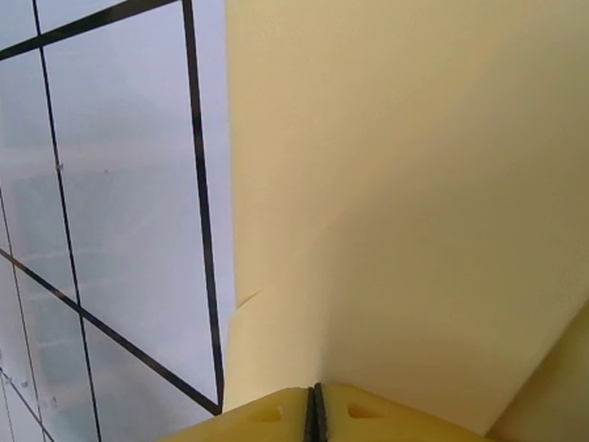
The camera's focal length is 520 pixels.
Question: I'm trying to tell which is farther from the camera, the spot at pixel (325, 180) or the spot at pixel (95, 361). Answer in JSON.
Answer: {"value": "spot at pixel (95, 361)"}

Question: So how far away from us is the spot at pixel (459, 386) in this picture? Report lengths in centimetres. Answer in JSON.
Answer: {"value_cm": 7.4}

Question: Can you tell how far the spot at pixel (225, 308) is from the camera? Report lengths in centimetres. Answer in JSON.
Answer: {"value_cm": 11.9}

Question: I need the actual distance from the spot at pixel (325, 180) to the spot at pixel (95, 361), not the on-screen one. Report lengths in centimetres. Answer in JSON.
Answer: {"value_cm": 15.3}

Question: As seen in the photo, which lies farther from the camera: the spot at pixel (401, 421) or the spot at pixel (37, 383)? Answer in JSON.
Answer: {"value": "spot at pixel (37, 383)"}

